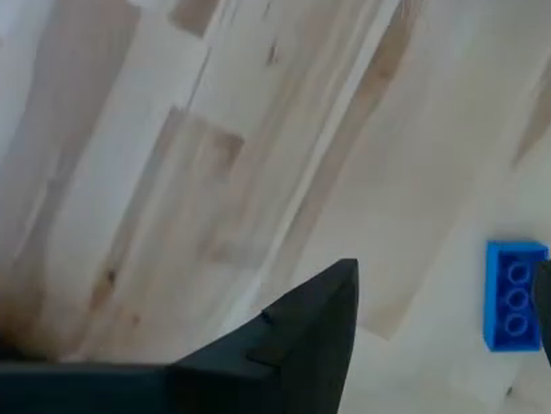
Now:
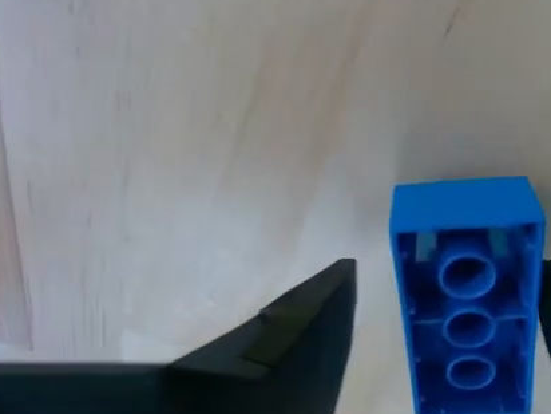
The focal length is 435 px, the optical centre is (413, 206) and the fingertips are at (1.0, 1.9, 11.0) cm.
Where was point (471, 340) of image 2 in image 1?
[518, 305]
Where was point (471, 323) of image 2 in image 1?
[517, 297]
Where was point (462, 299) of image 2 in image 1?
[516, 284]
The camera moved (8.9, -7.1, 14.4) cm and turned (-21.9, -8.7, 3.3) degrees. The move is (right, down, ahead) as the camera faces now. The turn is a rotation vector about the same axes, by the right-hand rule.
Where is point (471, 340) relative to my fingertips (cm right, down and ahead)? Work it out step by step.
In image 1: (518, 305)
Lens distortion: small
Without the rotation = (518, 305) rotated by (21.9, 8.7, -3.3) degrees = (591, 128)
Parallax in y = 128 − 340 = -212 px
Pixels from centre = 128 − 206 = -78 px
Depth = (focal length × move down − pixels from centre × move ahead) ÷ parallax = (435 × (-7.1) − (-78) × 14.4) ÷ (-212) = (-3088.5 − (-1123.2)) ÷ (-212) = -1965.3 ÷ (-212) = 9.3 cm
Right of the camera = (x − centre x) × depth ÷ focal length = (471 − 413) × 9.3 ÷ 435 = 1.2 cm
Down from the camera = (y − centre y) × depth ÷ focal length = (340 − 206) × 9.3 ÷ 435 = 2.9 cm
Offset = (right, down, depth) − fingertips = (1.2, 2.9, 9.3) − (1.0, 1.9, 11.0) = (0.2, 1.0, -1.7) cm
Between the fingers? yes
